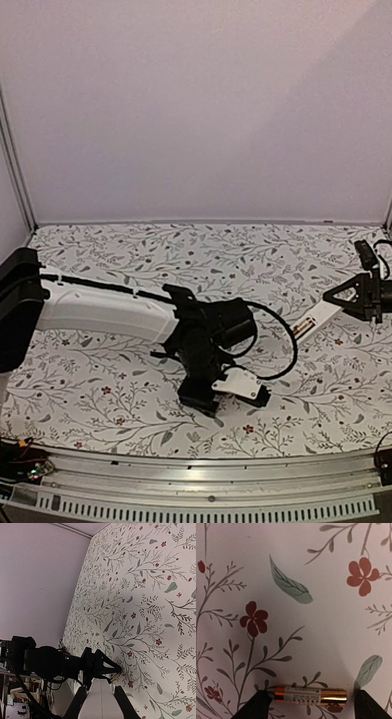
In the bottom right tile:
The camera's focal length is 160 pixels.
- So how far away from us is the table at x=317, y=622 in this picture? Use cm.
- Maybe 8.4 centimeters.
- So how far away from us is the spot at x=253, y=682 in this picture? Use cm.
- Maybe 9.9 centimeters.
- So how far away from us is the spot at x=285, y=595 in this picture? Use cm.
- Maybe 8.3 centimeters.
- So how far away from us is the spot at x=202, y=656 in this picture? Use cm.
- Maybe 10.1 centimeters.
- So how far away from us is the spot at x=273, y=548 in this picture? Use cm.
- Maybe 7.9 centimeters.
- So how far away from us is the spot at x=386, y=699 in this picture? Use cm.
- Maybe 9.0 centimeters.
